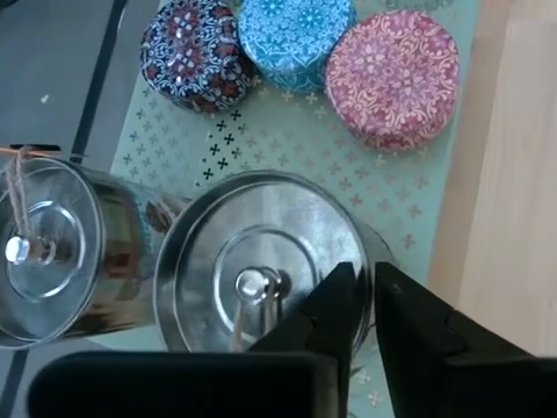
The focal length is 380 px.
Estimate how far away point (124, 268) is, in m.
0.15
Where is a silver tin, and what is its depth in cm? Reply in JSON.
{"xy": [64, 290], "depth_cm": 14.3}
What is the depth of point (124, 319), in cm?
15.9
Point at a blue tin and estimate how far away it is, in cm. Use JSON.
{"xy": [291, 29], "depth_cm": 19.2}
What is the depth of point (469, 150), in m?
0.33
